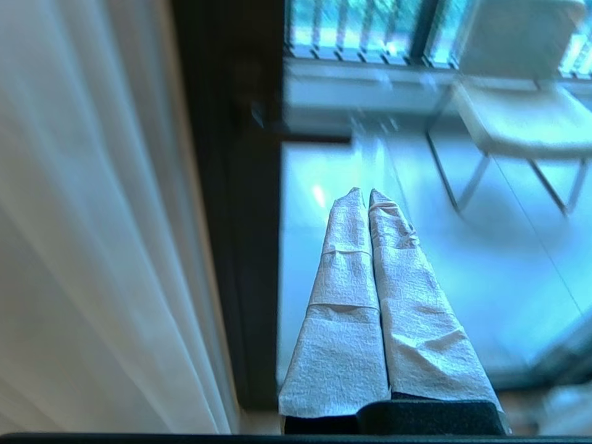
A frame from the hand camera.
Of pixel [501, 330] and pixel [424, 142], which has the smaller depth? pixel [501, 330]
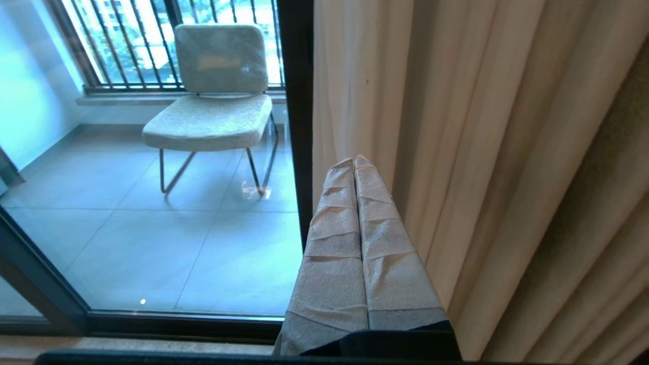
Of pixel [48, 280] and pixel [2, 230], which has the smaller depth? pixel [2, 230]
